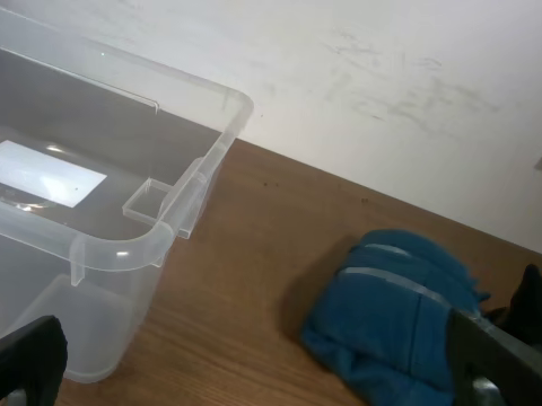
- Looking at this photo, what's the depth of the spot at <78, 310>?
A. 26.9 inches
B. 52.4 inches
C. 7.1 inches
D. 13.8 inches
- C. 7.1 inches
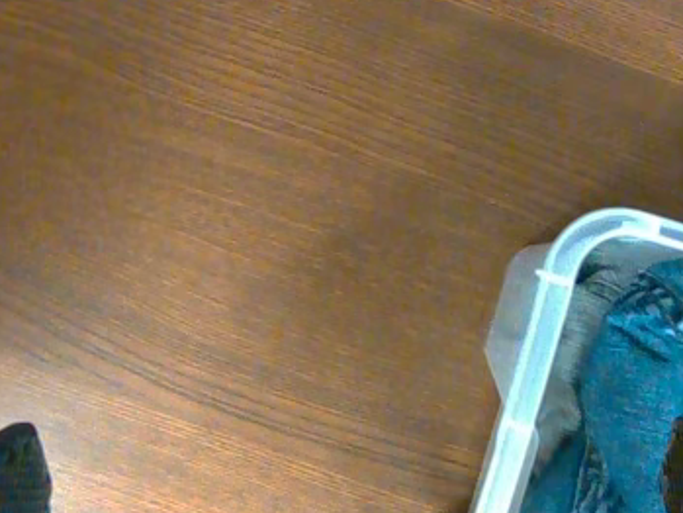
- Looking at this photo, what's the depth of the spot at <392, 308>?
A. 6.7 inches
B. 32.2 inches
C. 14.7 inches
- C. 14.7 inches
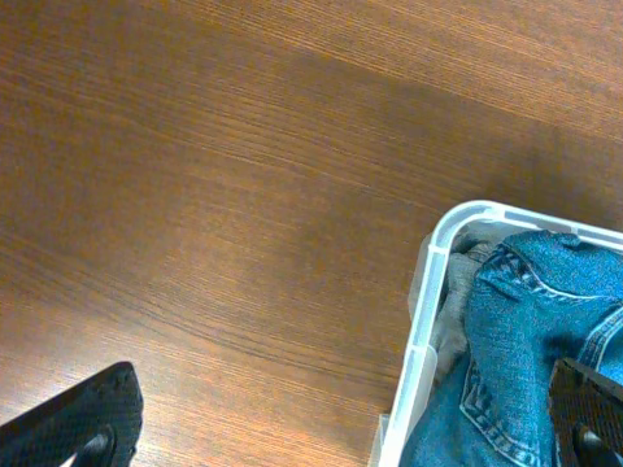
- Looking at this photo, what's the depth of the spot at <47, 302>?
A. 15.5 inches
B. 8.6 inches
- A. 15.5 inches
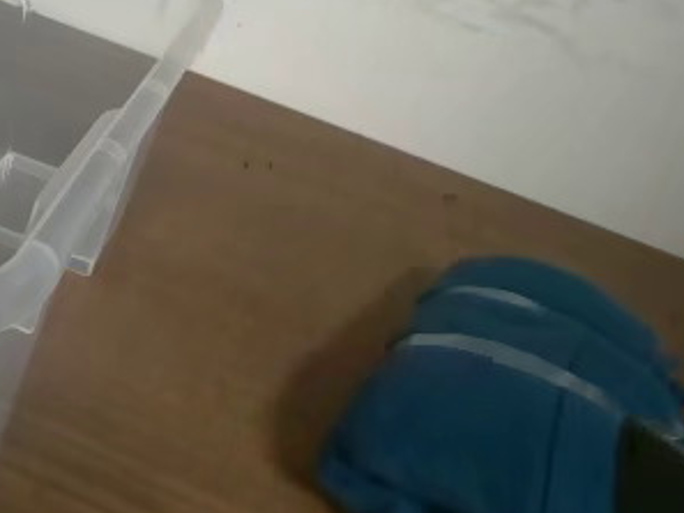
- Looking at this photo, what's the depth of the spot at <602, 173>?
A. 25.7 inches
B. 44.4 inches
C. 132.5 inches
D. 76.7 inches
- A. 25.7 inches
